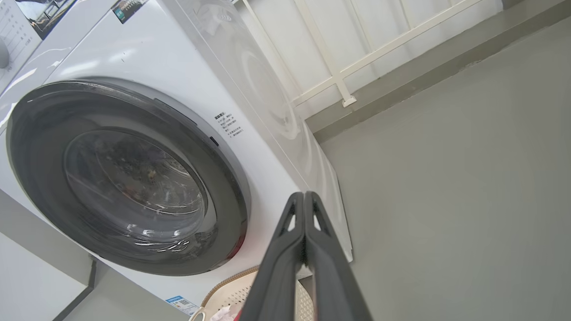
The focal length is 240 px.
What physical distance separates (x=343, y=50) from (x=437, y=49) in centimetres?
46.6

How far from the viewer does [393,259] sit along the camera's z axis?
562mm

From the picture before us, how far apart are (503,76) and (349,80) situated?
69.0cm

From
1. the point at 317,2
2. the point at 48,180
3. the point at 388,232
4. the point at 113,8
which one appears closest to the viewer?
the point at 113,8

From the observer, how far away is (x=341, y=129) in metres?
1.267

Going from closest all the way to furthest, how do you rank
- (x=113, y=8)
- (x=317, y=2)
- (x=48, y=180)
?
(x=113, y=8), (x=48, y=180), (x=317, y=2)

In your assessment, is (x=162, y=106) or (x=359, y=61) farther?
(x=359, y=61)

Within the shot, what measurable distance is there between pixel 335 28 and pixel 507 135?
89.9 cm

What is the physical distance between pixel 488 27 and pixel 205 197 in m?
1.403

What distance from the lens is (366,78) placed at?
53.40 inches

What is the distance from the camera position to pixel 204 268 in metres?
0.587

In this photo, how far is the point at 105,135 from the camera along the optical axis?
47.8 cm

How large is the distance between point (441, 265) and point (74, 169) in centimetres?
80.3

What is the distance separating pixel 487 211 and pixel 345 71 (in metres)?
0.944

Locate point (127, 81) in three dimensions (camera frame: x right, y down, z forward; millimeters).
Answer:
(-254, -127, 404)

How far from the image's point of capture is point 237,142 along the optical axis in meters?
0.444

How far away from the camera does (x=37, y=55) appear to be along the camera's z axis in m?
0.386

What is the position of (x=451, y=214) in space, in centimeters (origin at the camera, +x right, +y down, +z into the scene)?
(40.6, 13.2, 56.9)

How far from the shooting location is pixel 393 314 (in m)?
0.465

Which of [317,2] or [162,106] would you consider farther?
[317,2]

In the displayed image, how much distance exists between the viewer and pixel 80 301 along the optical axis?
4.848 ft

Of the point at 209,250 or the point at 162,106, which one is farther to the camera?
the point at 209,250

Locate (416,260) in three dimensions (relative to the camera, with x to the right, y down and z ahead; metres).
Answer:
(0.299, 0.230, 0.529)
